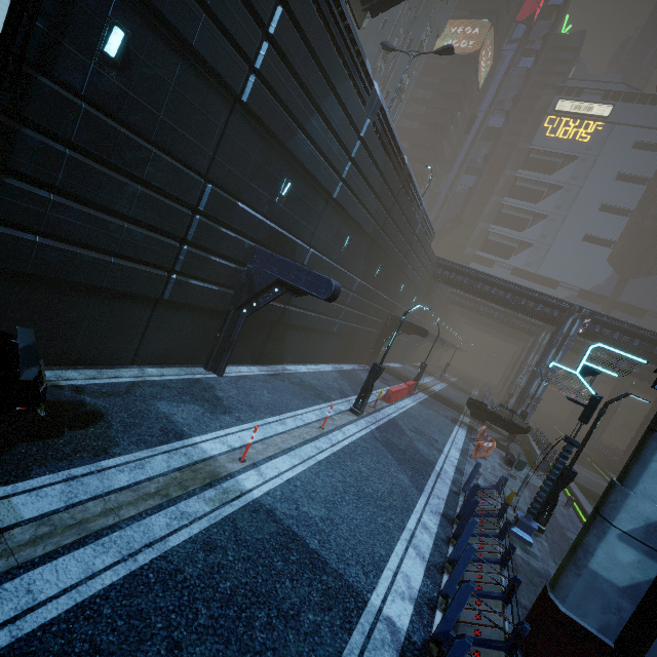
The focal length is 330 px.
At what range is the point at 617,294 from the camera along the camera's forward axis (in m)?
61.0

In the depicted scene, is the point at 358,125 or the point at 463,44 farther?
the point at 463,44

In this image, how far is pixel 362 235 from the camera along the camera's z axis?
18.5m

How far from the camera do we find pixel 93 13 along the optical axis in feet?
20.1

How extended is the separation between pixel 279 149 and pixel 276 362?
9756 mm

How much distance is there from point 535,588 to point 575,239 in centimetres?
7187

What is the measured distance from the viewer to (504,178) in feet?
233

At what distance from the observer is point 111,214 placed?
7.80 m

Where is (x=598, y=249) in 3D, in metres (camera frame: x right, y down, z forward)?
(49.72, -14.43, 60.38)

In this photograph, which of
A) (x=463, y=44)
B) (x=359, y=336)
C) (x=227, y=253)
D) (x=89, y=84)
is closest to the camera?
(x=89, y=84)

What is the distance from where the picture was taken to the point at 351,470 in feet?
32.3

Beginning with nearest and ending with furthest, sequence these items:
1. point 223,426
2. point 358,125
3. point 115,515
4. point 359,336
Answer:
point 115,515 → point 223,426 → point 358,125 → point 359,336

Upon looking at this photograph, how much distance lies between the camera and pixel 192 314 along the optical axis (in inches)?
436

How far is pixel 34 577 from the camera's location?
4.00 metres

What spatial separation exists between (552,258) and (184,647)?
251 ft

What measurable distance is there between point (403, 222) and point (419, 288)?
11.8 m

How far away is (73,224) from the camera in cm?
710

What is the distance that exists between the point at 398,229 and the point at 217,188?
1495 centimetres

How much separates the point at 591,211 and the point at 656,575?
75.7 meters

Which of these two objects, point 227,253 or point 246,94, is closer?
point 246,94

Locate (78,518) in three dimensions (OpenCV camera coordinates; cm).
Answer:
(-370, 282, 486)

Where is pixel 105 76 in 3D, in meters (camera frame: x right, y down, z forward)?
(-4.52, -5.10, 6.65)
